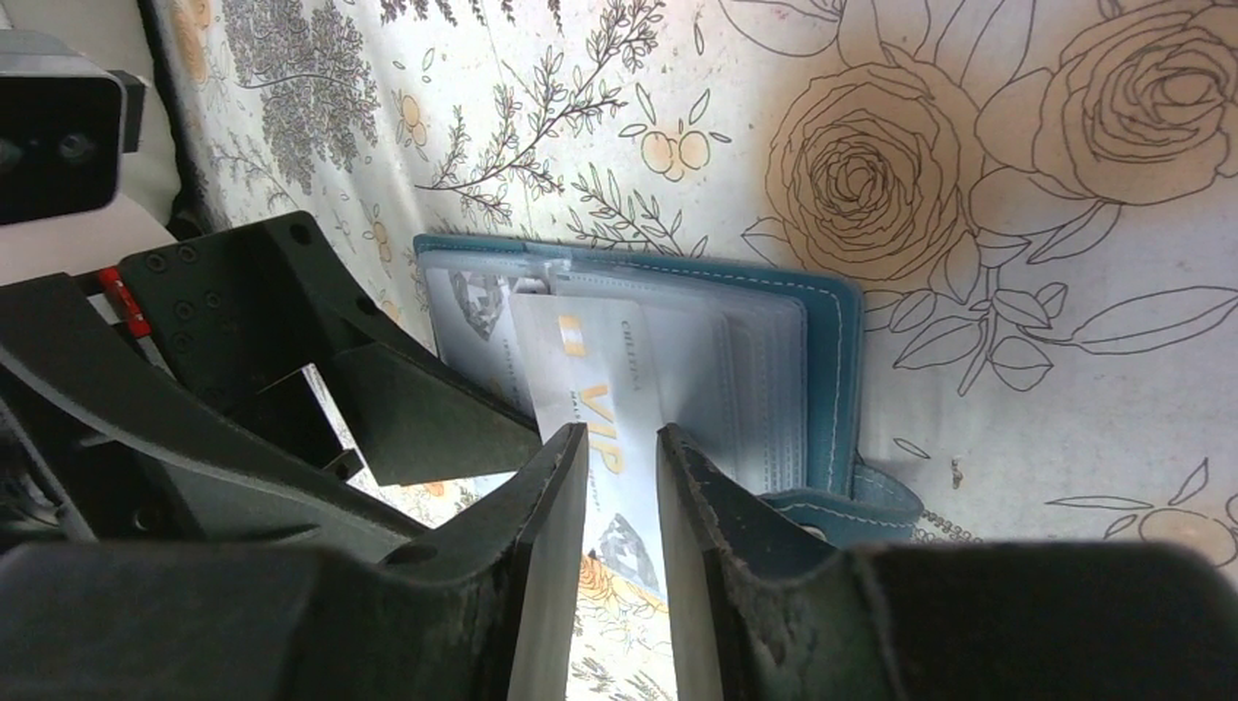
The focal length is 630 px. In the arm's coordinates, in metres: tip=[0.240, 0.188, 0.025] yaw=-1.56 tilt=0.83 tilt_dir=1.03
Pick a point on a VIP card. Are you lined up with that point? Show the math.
VIP card: at (583, 367)
Where the gripper would land, going straight down: (648, 418)
Gap right in the picture ≈ -0.023 m
Gap up in the picture ≈ 0.006 m
Picture right, in the arm's axes = (cos(yaw), sin(yaw)) = (cos(-1.56), sin(-1.56)) = (0.011, -1.000)
Picture up, in the arm's axes = (-sin(yaw), cos(yaw)) = (1.000, 0.011)
Move = gap right × picture right + gap up × picture up = -0.023 × (0.011, -1.000) + 0.006 × (1.000, 0.011) = (0.006, 0.023) m
Goal = tip + move = (0.240, 0.188) + (0.006, 0.023) = (0.246, 0.211) m
Length of the move = √(0.006² + 0.023²) = 0.024 m
Lined up (within 0.02 m)? 0.024 ≥ 0.02, so no
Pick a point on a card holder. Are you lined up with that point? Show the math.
Card holder: at (832, 367)
Where the gripper would land, going straight down: (648, 418)
Gap right in the picture ≈ 0.039 m
Gap up in the picture ≈ 0.024 m
Picture right, in the arm's axes = (cos(yaw), sin(yaw)) = (cos(-1.56), sin(-1.56)) = (0.011, -1.000)
Picture up, in the arm's axes = (-sin(yaw), cos(yaw)) = (1.000, 0.011)
Move = gap right × picture right + gap up × picture up = 0.039 × (0.011, -1.000) + 0.024 × (1.000, 0.011) = (0.024, -0.039) m
Goal = tip + move = (0.240, 0.188) + (0.024, -0.039) = (0.264, 0.149) m
Length of the move = √(0.024² + (-0.039)²) = 0.046 m
Lined up (within 0.02 m)? 0.046 ≥ 0.02, so no
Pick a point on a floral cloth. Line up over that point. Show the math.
Floral cloth: at (1024, 175)
Where the gripper would land, going straight down: (648, 418)
Gap right in the picture ≈ 0.063 m
Gap up in the picture ≈ 0.064 m
Picture right, in the arm's axes = (cos(yaw), sin(yaw)) = (cos(-1.56), sin(-1.56)) = (0.011, -1.000)
Picture up, in the arm's axes = (-sin(yaw), cos(yaw)) = (1.000, 0.011)
Move = gap right × picture right + gap up × picture up = 0.063 × (0.011, -1.000) + 0.064 × (1.000, 0.011) = (0.065, -0.062) m
Goal = tip + move = (0.240, 0.188) + (0.065, -0.062) = (0.305, 0.126) m
Length of the move = √(0.065² + (-0.062)²) = 0.090 m
Lined up before moving (within 0.02 m)? 0.090 ≥ 0.02, so no
